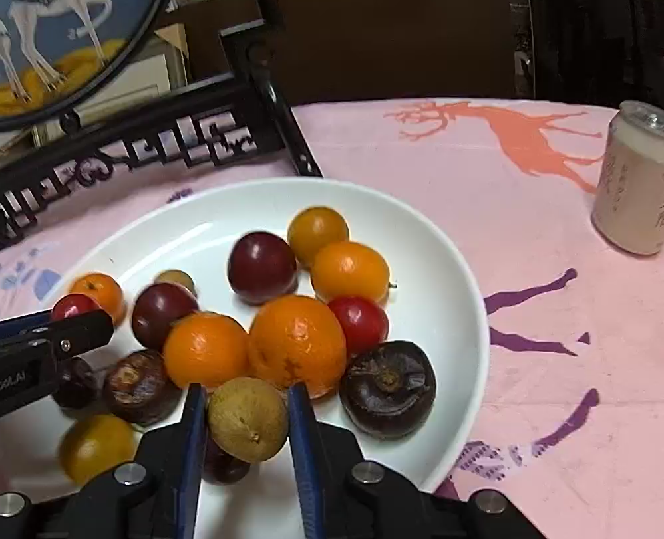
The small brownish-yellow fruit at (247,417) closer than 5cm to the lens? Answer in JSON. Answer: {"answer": false}
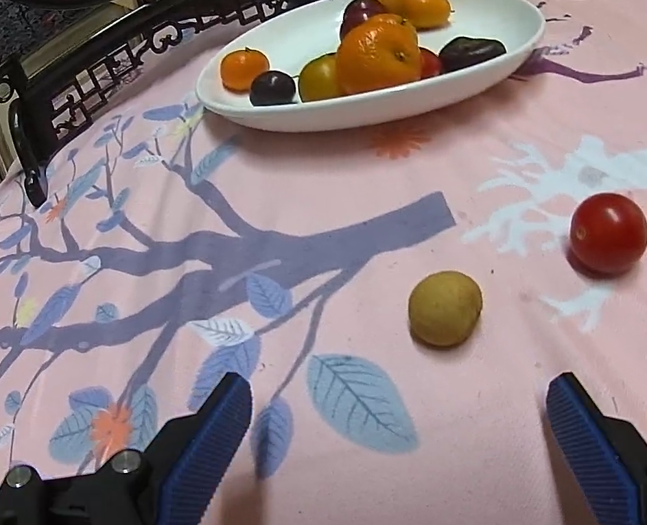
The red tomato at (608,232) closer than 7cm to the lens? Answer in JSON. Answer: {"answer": false}
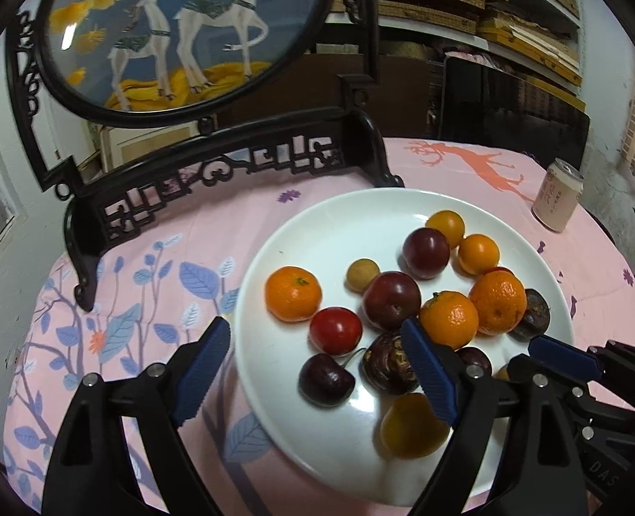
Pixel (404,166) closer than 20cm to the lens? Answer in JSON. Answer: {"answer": false}
